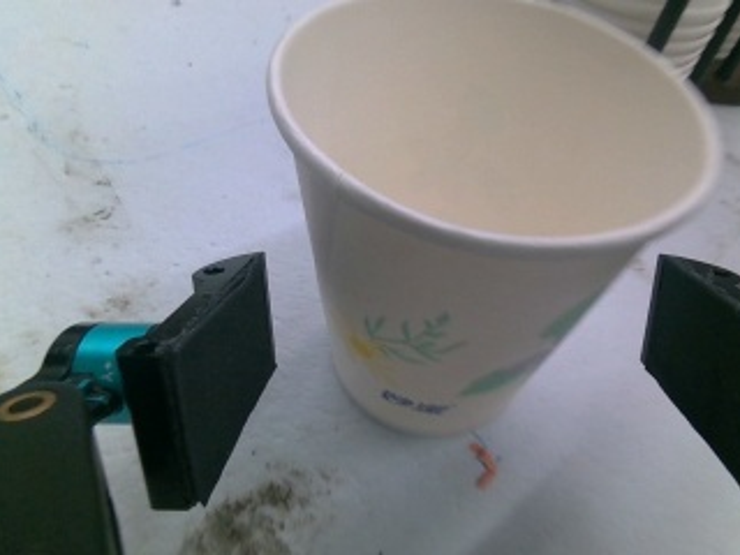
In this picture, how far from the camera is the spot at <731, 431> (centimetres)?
7.4 cm
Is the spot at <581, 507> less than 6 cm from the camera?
no
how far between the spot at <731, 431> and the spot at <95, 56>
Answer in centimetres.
26.5 cm
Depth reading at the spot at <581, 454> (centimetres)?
12.3 cm
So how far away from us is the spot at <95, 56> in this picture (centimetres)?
23.0 cm
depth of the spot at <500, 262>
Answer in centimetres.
6.3 cm
